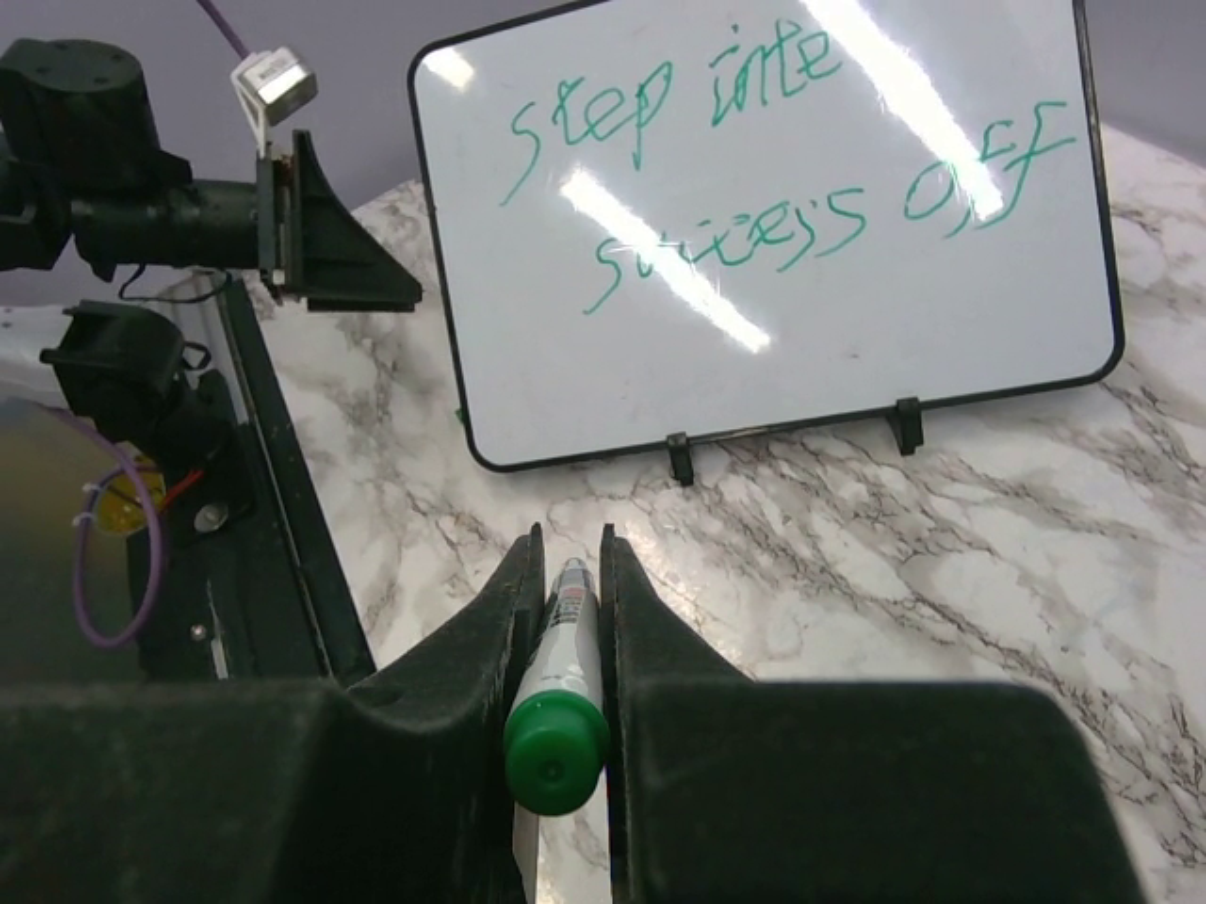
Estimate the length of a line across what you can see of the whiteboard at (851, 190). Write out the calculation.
Physical size ≈ 42.0 cm
Edges: (438, 252), (1100, 153)
Apparent size = √((1100 - 438)² + (252 - 153)²) = 669 px
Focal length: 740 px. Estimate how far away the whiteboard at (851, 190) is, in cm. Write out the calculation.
Depth = focal length · physical size / apparent size = 740 · 42.0 / 669 = 46.5 cm
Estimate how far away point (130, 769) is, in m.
0.032
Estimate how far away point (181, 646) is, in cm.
52.9
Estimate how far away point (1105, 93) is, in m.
0.602
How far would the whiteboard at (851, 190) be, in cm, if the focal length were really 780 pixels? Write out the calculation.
Depth = focal length · physical size / apparent size = 780 · 42.0 / 669 = 49.0 cm
